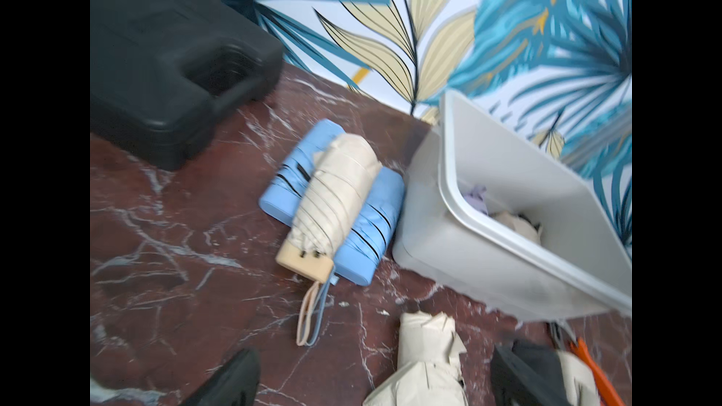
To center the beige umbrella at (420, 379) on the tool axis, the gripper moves 4.6 centimeters to the right and 14.4 centimeters down.
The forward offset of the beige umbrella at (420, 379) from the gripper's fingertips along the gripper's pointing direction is 8.0 centimeters.
